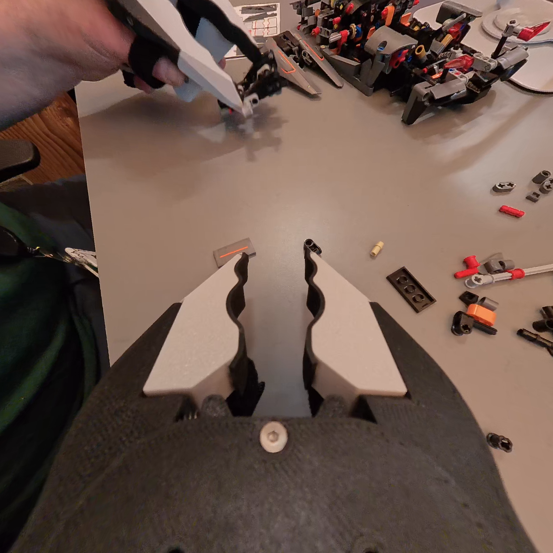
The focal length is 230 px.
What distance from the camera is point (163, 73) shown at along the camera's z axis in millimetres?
209

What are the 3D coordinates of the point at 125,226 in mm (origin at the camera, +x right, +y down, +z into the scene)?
(-138, -46, 211)

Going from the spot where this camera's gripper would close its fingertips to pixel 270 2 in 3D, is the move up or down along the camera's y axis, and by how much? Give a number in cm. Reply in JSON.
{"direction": "up", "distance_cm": 43.5}

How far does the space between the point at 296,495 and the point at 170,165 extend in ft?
0.91

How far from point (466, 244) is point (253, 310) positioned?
17.2 centimetres

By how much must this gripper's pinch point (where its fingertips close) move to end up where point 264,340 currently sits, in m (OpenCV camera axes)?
(-0.009, 0.060, 0.009)

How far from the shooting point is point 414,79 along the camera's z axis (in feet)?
0.77

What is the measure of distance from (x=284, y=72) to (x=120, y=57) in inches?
6.70

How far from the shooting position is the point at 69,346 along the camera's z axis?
8.54 inches

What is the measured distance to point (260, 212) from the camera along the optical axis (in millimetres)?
207

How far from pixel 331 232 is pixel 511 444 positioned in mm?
164

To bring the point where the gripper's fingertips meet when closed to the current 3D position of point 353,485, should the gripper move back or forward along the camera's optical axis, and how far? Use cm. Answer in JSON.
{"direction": "back", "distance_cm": 11.0}

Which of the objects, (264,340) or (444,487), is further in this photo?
(264,340)

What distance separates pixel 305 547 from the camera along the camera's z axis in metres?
0.04

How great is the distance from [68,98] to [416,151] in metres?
0.74

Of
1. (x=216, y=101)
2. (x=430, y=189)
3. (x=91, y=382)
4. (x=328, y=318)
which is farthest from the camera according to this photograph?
(x=216, y=101)

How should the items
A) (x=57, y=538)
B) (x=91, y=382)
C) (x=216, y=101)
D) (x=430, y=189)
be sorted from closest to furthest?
(x=57, y=538), (x=430, y=189), (x=91, y=382), (x=216, y=101)

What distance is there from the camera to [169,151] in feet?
0.82

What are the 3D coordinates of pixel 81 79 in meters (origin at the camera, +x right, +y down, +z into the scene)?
(-0.203, -0.205, 0.241)

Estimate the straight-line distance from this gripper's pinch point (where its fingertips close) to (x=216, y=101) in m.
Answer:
0.24

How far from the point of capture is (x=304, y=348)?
15.7 cm

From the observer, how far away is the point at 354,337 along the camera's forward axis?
7.8 centimetres

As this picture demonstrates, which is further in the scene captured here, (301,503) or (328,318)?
(328,318)

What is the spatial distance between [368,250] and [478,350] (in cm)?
9.5

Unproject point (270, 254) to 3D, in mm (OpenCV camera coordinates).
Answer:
(-5, -18, 189)

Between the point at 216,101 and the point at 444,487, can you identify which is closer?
the point at 444,487

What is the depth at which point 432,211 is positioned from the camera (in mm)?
194
